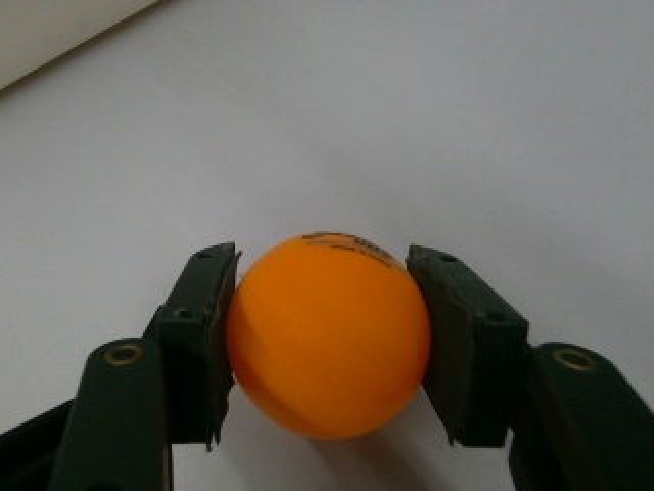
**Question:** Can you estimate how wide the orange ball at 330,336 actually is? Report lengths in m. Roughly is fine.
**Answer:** 0.03 m

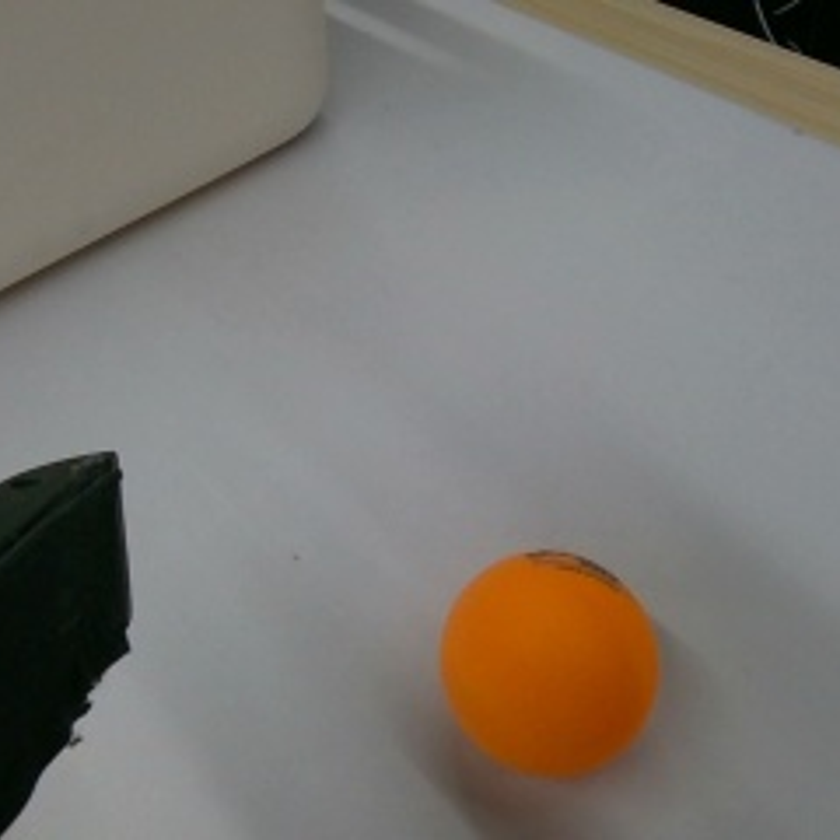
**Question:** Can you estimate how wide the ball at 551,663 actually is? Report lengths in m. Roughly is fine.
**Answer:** 0.04 m

